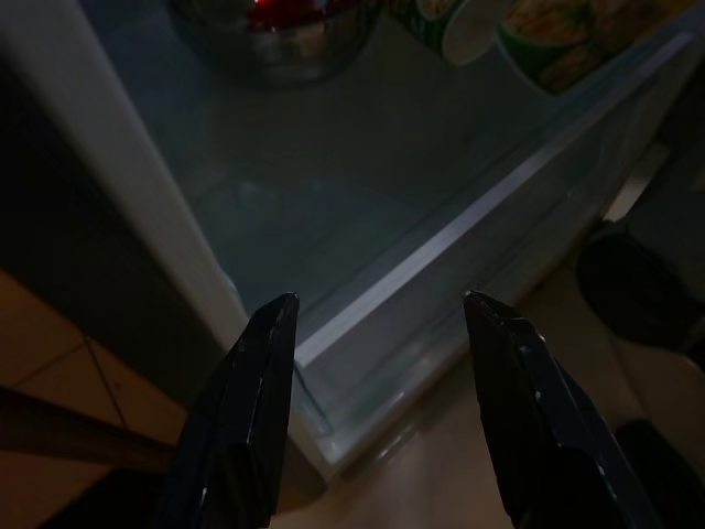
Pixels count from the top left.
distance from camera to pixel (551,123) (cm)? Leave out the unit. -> 33.8
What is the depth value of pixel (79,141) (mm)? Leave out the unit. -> 83
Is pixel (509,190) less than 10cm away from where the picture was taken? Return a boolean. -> false
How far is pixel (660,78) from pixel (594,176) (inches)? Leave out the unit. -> 5.4
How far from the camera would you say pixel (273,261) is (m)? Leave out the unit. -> 0.302
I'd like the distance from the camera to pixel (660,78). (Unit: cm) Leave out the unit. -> 40.2
